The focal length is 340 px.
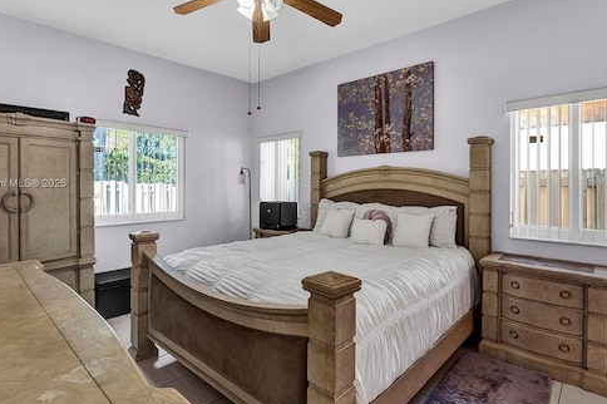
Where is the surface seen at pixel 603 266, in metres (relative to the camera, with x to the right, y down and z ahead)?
(2.14, 0.45, 2.45)

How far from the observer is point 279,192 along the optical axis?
16.2 ft

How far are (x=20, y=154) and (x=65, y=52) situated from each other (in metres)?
1.30

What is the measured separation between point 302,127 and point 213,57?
1.39m

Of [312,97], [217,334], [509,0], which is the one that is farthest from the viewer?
[312,97]

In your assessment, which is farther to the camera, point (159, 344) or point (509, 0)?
point (509, 0)

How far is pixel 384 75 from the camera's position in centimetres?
366

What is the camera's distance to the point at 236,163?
5.07 m

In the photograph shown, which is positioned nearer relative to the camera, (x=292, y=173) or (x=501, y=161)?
(x=501, y=161)

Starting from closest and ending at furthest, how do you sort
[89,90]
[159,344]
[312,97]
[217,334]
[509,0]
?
[217,334] < [159,344] < [509,0] < [89,90] < [312,97]

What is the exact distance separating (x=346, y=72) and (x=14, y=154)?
3307 millimetres

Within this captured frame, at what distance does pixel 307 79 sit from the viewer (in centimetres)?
445

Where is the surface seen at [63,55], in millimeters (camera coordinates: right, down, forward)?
(-2409, -1475, 3417)

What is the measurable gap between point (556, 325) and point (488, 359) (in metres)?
0.52

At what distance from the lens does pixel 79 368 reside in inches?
27.4

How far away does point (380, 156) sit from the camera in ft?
12.4

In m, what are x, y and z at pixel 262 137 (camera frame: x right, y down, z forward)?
(-0.60, -0.96, 5.04)

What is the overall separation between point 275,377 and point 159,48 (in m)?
3.70

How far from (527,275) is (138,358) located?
110 inches

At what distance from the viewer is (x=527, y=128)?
2824 mm

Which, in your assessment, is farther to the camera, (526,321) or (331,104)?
(331,104)

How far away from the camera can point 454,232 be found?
9.95 ft

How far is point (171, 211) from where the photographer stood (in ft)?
14.5
